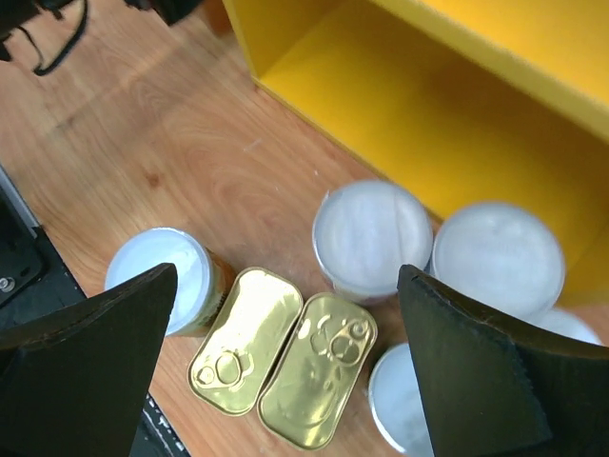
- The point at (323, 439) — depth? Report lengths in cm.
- 24.2 cm
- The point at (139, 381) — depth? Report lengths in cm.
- 11.8 cm
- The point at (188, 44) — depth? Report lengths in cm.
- 41.3 cm
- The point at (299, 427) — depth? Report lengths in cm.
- 24.5 cm
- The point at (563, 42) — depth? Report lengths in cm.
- 14.6 cm
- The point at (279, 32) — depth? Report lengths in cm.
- 34.8 cm
